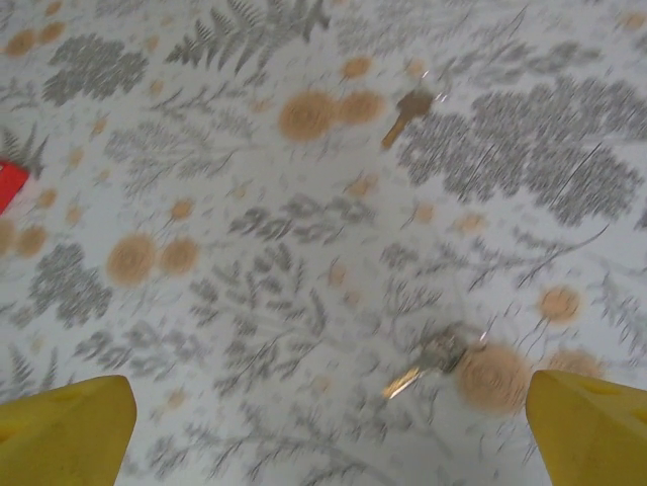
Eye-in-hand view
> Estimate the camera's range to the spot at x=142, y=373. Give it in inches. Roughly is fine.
The spot at x=142, y=373 sits about 10 in away.
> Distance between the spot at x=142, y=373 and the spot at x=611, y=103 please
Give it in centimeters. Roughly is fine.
Roughly 36 cm in a straight line.
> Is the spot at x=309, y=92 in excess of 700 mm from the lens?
no
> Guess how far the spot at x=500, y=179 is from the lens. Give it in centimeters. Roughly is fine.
I'd estimate 25 cm.
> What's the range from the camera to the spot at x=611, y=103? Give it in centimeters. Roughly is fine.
25 cm, roughly.
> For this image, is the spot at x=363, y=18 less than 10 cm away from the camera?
no
